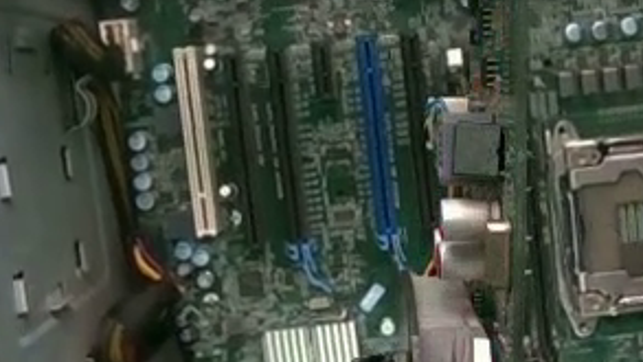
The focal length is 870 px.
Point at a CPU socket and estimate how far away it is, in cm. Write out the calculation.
Position in the image: (626, 200)
Opposite edges: (618, 136), (642, 310)
Apparent size = sqrt((642 - 618)^2 + (310 - 136)^2) = 176 px
Actual size: about 8.3 cm
Depth = focal length * actual size / apparent size = 870 * 8.3 / 176 = 41.0 cm
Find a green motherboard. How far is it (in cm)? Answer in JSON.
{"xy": [299, 73], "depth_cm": 40.0}
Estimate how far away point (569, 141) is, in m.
0.405
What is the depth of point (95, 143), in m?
0.381
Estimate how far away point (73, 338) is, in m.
0.325
